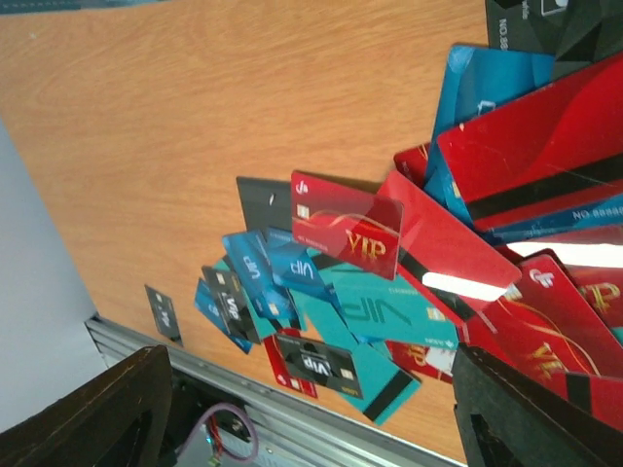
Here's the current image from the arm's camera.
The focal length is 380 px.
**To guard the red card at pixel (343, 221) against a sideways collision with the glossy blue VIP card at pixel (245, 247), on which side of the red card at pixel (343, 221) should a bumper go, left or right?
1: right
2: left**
2: left

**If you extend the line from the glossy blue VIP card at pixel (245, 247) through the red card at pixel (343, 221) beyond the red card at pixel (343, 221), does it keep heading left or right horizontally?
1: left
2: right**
2: right

